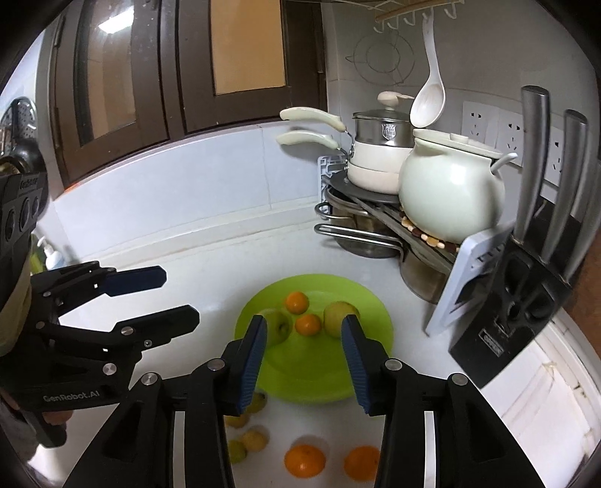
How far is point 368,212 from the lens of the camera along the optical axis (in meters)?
0.387

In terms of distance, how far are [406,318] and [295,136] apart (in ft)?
1.289

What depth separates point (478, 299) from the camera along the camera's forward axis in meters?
0.295

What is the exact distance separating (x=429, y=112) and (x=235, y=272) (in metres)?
0.452

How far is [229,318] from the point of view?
0.344 m

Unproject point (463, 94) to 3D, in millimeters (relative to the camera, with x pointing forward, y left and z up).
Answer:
(290, -305, 291)

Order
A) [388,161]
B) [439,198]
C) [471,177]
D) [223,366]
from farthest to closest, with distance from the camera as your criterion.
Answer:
[388,161] > [439,198] > [471,177] > [223,366]

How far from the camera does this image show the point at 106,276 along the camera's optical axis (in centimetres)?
12.4

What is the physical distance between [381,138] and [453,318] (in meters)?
0.312

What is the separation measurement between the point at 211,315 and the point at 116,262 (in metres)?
0.362

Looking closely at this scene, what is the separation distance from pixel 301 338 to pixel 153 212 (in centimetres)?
43.7

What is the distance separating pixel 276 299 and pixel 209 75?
1.687 feet

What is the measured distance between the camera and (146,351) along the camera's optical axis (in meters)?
0.283

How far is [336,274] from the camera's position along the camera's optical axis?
421 millimetres

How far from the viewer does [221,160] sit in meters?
0.465

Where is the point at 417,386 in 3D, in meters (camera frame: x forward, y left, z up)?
(0.060, -0.039, -0.047)

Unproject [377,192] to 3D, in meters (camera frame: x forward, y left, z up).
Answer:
(0.389, -0.135, 0.093)

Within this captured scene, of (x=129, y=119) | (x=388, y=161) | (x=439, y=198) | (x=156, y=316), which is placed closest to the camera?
(x=156, y=316)

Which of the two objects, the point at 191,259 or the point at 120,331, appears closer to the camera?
the point at 120,331

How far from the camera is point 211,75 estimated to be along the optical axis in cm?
40.5

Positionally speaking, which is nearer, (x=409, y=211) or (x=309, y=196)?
(x=409, y=211)

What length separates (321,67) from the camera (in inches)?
17.96
